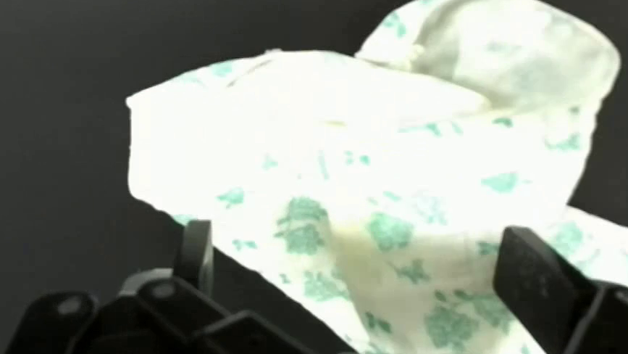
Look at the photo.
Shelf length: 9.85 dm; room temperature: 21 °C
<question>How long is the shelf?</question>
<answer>9.85 dm</answer>
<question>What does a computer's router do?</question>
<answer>A router passes data between networks, such as a home network and the internet.</answer>
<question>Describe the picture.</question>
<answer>A crumpled white cloth with a green floral pattern lies on a dark surface, with black gripper fingers at the lower edges.</answer>
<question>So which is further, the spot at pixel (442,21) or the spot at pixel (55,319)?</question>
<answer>The spot at pixel (442,21)</answer>
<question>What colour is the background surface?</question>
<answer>Black or very dark grey</answer>
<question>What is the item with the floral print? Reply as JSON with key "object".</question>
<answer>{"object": "cloth"}</answer>
